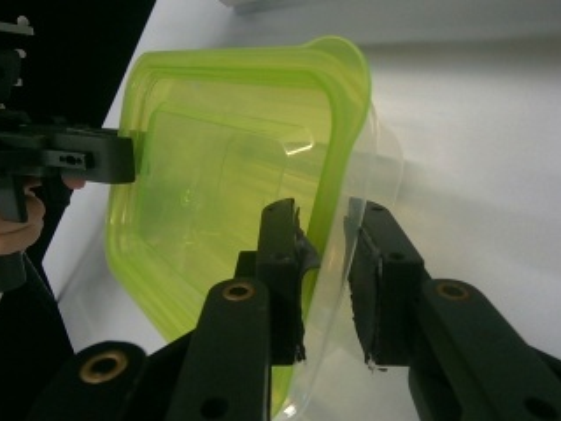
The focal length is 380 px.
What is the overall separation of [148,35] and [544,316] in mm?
438

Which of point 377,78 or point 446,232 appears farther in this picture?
point 377,78

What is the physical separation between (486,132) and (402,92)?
43mm

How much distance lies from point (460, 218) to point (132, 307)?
0.229 m

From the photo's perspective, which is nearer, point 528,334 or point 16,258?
point 528,334

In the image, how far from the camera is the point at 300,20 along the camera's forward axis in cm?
22.7

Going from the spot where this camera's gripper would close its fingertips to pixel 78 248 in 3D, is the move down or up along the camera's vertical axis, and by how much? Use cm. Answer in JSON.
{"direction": "down", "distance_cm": 3.1}

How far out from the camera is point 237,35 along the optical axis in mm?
276

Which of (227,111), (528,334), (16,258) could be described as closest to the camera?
(528,334)

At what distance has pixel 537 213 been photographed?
114 mm

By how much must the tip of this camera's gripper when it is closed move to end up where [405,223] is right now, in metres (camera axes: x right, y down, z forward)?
(0.036, -0.001, 0.032)

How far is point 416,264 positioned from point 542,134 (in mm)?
84

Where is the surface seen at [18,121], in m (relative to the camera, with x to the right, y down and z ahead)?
(-0.154, -0.052, 0.226)

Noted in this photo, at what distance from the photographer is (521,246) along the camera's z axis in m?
0.114

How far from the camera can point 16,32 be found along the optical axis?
225 millimetres

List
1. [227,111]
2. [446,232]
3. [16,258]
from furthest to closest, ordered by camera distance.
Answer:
[16,258] > [227,111] > [446,232]

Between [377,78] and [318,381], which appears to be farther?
[377,78]

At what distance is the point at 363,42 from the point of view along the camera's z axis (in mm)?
185

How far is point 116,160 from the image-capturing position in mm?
196

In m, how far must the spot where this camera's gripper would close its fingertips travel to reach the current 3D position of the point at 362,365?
0.062

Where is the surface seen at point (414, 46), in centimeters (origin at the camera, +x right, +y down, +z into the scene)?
(5.8, -7.1, 16.3)

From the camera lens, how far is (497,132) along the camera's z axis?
0.129 meters

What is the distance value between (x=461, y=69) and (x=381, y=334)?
4.61 inches

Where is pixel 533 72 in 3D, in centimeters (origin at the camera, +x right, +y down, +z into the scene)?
(8.6, -4.7, 12.6)

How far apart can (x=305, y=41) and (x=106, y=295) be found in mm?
243

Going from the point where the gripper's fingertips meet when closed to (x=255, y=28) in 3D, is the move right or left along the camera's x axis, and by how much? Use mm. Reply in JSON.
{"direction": "left", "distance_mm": 29}

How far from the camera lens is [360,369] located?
141 mm
